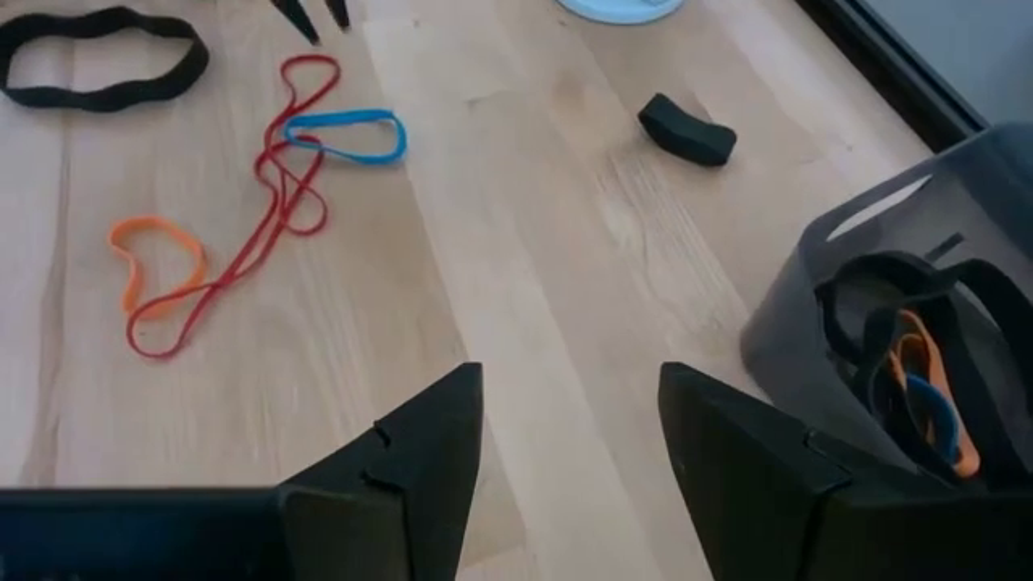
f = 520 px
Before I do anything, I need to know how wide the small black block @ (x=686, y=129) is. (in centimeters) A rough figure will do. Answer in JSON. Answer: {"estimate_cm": 2}
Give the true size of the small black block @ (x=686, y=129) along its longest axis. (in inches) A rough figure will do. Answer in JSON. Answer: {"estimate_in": 2}
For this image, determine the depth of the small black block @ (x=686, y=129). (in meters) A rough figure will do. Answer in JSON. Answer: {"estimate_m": 0.29}
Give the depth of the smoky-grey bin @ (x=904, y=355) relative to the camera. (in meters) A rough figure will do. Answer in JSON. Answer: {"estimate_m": 0.23}
